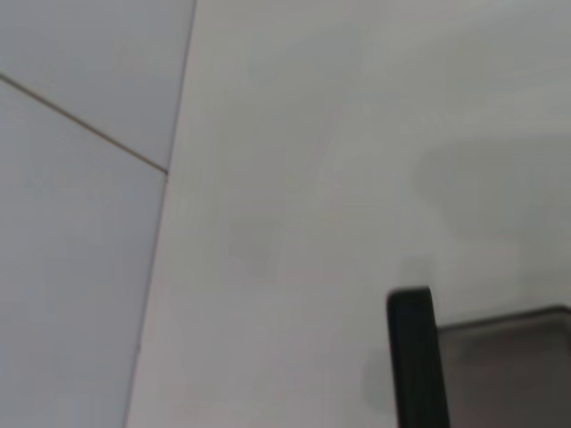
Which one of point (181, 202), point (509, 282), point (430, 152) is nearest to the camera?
point (509, 282)

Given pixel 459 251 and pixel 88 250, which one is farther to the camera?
pixel 88 250

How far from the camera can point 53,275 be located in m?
0.34

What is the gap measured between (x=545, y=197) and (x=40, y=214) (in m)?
0.29

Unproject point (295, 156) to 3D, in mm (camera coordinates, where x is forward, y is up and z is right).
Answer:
(374, 41, 11)

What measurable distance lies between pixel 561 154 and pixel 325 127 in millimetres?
150

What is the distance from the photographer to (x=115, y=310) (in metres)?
0.38

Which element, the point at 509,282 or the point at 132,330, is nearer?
the point at 509,282

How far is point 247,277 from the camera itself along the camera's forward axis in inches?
14.16

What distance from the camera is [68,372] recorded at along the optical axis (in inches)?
13.45

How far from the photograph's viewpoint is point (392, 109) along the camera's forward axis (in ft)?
1.11

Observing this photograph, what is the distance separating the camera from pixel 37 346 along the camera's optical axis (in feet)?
1.07

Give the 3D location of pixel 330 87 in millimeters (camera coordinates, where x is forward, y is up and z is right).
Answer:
(378, 90, 35)

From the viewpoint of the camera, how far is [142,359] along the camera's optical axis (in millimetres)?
389

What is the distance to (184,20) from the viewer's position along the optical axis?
488 millimetres

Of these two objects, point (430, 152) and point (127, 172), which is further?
point (127, 172)

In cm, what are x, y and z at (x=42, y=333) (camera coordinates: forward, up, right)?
(33.0, -7.1, -14.3)

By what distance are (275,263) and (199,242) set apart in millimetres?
77

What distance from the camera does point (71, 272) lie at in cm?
35.3

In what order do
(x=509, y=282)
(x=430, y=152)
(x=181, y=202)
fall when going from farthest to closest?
1. (x=181, y=202)
2. (x=430, y=152)
3. (x=509, y=282)

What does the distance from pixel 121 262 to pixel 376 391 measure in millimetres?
203

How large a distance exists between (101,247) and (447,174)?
232mm

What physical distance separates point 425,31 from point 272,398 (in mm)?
243
